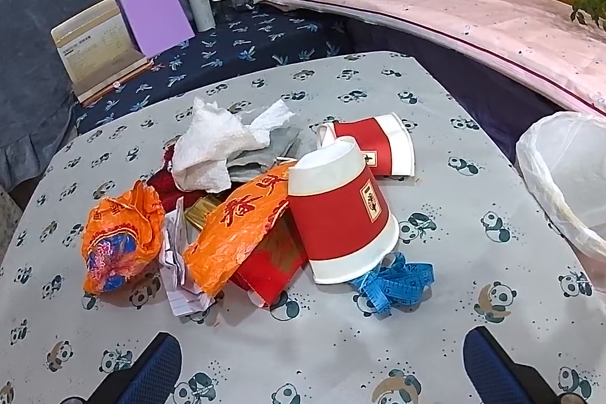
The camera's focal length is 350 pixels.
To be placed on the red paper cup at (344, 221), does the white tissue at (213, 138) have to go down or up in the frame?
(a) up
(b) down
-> (b)
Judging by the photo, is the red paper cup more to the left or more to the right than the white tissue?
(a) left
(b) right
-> (b)
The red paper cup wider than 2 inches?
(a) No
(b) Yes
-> (b)
